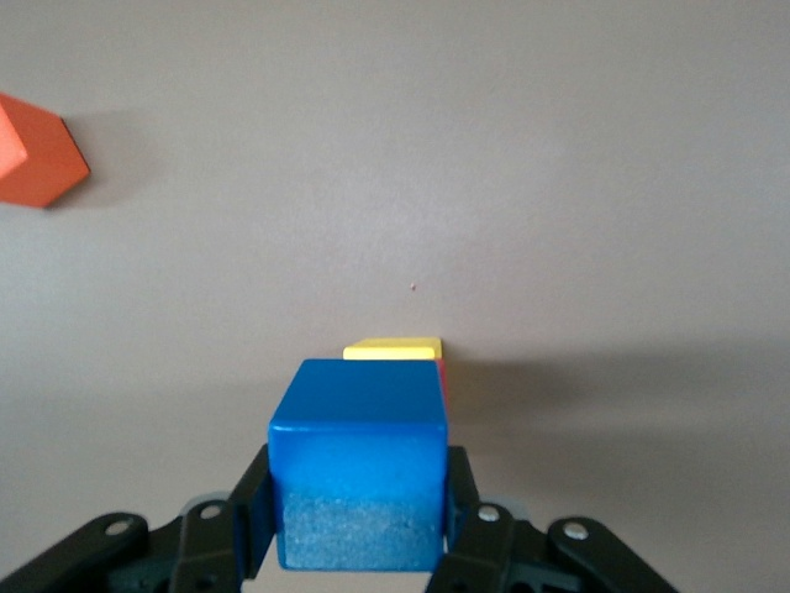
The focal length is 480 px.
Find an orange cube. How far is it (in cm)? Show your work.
Location: (37, 155)
Edge pixels: (45, 110), (45, 206)
Size in pixels = 206 - 110 = 96 px
Actual size ≈ 6.5 cm
Depth = focal length × actual size / size in pixels = 480 × 6.5 / 96 = 32.5 cm
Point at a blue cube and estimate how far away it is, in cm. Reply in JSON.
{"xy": [357, 457], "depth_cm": 13.6}
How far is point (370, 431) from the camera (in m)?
0.13
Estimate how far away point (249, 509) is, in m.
0.12
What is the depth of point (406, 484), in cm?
13.6
